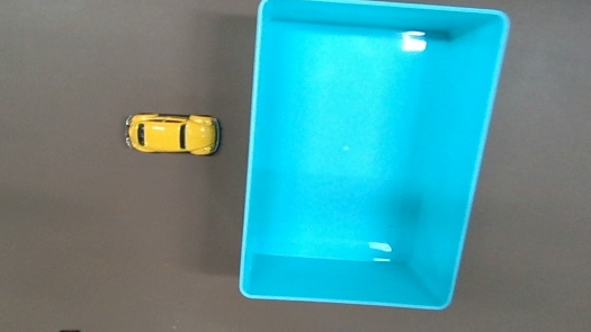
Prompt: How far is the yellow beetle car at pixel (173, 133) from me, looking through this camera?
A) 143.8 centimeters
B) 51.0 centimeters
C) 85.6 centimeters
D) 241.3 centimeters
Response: B) 51.0 centimeters

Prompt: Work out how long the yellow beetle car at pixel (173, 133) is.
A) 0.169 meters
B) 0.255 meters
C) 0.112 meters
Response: C) 0.112 meters

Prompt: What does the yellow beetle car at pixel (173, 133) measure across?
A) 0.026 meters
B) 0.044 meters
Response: B) 0.044 meters

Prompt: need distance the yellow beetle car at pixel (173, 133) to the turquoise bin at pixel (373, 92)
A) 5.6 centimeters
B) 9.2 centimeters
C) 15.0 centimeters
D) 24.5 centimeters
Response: D) 24.5 centimeters

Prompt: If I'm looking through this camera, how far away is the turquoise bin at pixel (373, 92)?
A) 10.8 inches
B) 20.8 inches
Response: B) 20.8 inches

